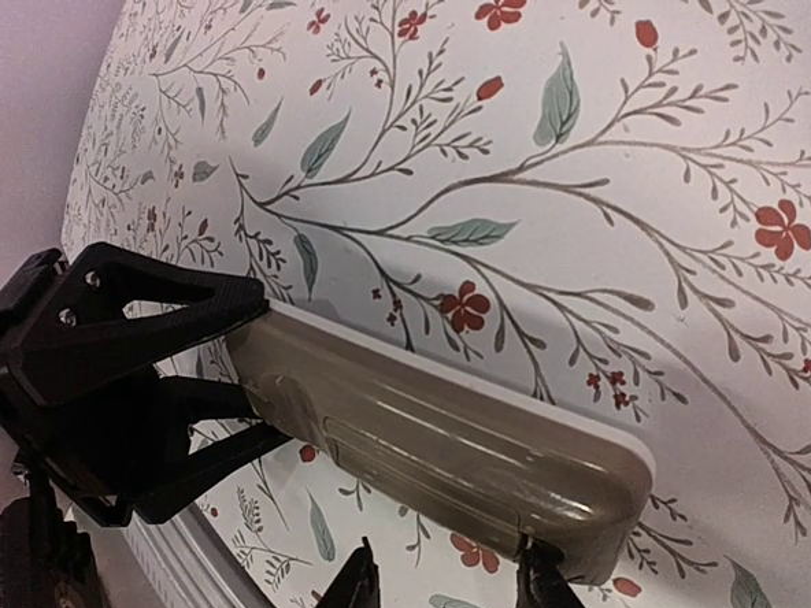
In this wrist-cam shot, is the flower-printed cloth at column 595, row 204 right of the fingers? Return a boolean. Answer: true
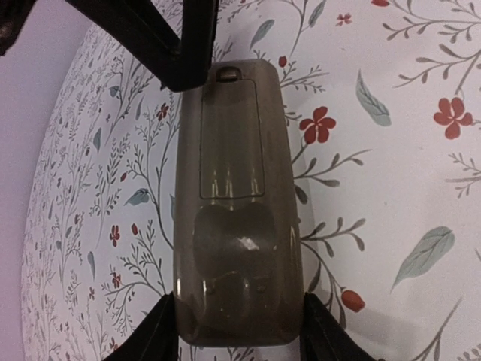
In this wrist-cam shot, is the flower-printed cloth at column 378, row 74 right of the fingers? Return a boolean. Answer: true
